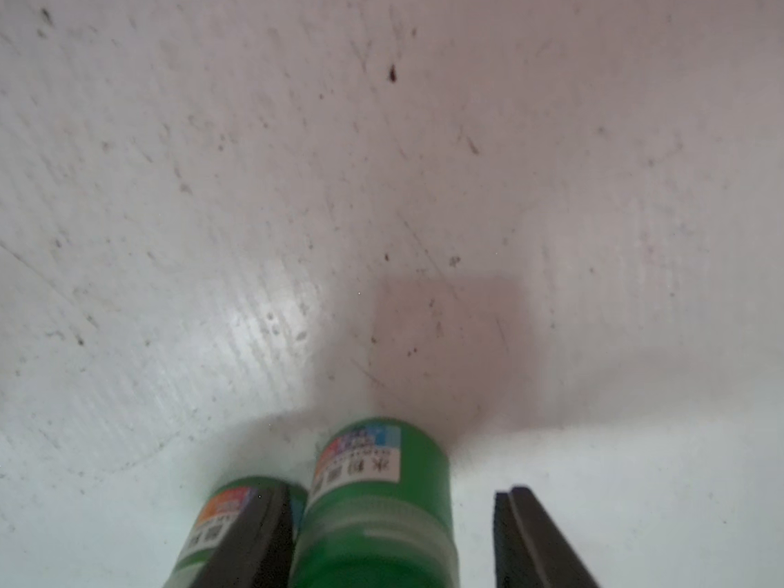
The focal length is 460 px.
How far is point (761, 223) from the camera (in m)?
0.09
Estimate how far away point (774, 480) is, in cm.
11.8
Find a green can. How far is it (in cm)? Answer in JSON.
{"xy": [377, 554], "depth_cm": 8.2}
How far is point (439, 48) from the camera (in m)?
0.09
